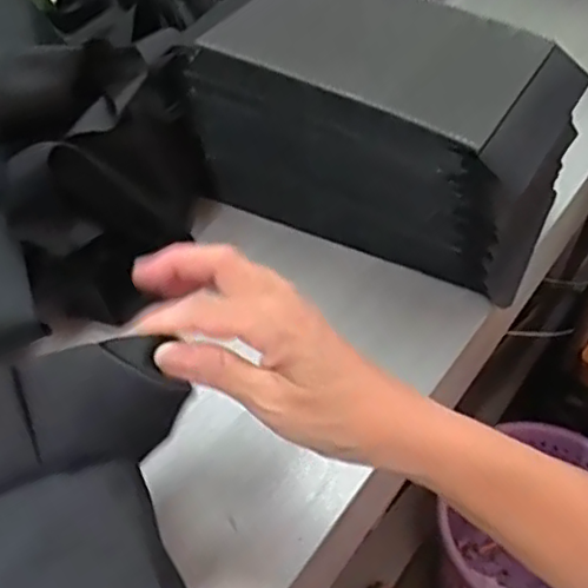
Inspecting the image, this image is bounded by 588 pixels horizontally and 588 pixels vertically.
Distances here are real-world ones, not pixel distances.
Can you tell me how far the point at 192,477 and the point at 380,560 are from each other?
20.69 inches

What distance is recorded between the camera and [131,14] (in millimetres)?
714

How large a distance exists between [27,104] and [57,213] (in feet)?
0.239

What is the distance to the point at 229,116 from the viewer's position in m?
0.556

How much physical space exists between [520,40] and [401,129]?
126 millimetres

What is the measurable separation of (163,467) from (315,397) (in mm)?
189

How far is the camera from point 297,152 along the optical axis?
1.797 ft

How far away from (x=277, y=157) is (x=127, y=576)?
0.332 metres

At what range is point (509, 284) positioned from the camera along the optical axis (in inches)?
22.13

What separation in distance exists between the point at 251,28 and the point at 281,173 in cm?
12.0

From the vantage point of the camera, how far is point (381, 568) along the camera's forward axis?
36.39 inches

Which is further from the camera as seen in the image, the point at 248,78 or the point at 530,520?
the point at 248,78

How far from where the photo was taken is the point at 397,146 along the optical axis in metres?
0.488

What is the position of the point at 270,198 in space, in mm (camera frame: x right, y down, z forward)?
(-19, -77, 599)

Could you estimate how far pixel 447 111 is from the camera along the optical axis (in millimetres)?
556

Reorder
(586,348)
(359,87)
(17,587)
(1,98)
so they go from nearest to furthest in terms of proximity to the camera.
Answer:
1. (17,587)
2. (1,98)
3. (359,87)
4. (586,348)

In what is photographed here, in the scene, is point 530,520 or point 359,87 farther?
point 359,87

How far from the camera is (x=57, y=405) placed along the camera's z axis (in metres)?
0.349

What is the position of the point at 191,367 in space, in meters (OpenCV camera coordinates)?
(-0.050, 0.036, 0.358)

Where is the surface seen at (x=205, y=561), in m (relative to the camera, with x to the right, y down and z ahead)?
(-0.057, 0.173, 0.473)

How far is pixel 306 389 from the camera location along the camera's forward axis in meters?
0.345

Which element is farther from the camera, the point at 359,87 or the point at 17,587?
the point at 359,87

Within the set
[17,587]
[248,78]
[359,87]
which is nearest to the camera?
[17,587]
